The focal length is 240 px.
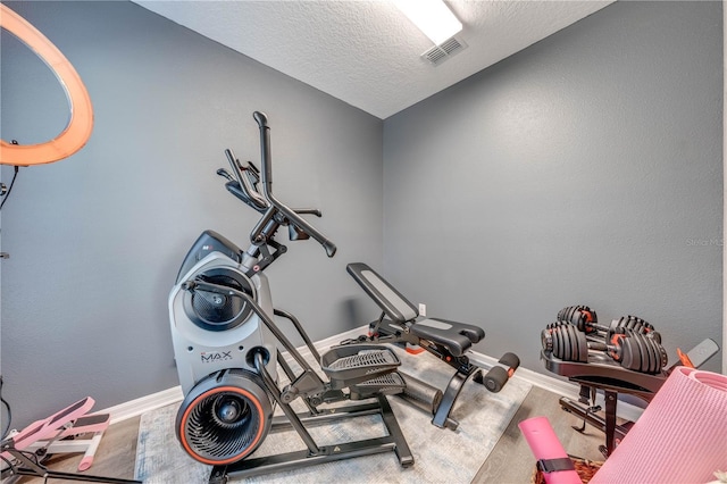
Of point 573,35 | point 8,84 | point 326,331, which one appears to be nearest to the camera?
point 8,84

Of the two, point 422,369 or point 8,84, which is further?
point 422,369

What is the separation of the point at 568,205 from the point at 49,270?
3.18m

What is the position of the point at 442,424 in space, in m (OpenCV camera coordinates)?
(0.45, 1.04, 1.39)

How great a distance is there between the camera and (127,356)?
152cm

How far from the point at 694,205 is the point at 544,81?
3.83ft

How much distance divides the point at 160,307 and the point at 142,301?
10 cm

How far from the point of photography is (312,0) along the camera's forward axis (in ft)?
4.85

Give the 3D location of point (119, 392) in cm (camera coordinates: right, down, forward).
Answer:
(-150, 93, 150)

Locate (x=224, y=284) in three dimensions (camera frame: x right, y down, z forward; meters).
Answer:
(-0.68, 0.21, 1.19)

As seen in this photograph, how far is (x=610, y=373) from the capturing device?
1.04 metres

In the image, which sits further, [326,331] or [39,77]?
[326,331]

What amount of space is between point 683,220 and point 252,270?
231 centimetres

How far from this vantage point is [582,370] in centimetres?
106

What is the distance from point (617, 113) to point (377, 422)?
239cm

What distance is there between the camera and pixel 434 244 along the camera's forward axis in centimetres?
243

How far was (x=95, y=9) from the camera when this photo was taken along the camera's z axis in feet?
4.60

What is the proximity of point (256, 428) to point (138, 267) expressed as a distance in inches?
49.5

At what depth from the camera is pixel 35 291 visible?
1282 millimetres

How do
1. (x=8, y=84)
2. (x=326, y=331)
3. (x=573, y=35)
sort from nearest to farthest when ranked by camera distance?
1. (x=8, y=84)
2. (x=573, y=35)
3. (x=326, y=331)

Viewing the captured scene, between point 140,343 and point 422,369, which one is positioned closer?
point 140,343

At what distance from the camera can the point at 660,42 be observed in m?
1.38

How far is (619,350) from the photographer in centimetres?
105
